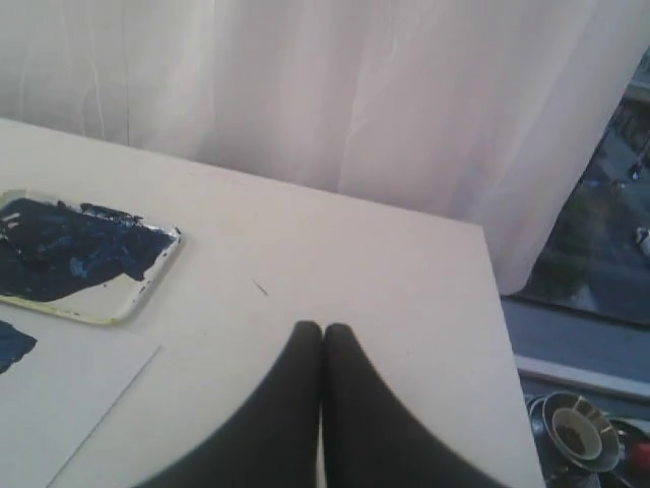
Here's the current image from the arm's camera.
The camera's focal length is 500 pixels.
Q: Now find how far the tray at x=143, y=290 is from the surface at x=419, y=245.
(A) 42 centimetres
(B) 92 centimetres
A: (A) 42 centimetres
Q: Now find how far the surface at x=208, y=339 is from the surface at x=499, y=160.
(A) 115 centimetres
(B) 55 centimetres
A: (B) 55 centimetres
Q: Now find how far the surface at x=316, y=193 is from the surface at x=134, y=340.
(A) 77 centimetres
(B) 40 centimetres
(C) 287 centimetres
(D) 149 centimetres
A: (B) 40 centimetres
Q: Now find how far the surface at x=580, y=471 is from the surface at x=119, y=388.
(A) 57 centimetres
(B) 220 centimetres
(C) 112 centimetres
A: (C) 112 centimetres
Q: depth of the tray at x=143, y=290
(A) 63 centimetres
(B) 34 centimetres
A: (A) 63 centimetres
